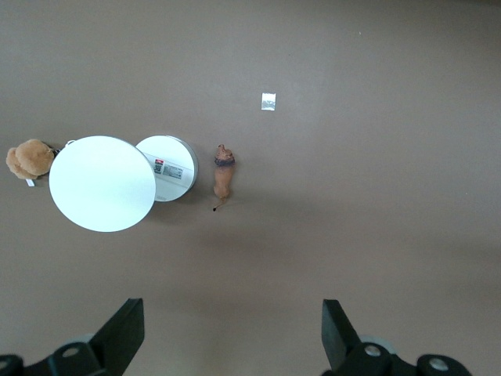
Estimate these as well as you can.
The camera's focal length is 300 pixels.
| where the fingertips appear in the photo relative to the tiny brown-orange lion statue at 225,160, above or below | below |
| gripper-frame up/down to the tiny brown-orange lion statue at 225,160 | 3 inches up |
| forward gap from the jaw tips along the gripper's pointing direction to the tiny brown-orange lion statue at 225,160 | 13 inches |
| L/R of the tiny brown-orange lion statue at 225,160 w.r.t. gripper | left |
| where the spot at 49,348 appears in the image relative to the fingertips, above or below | below |
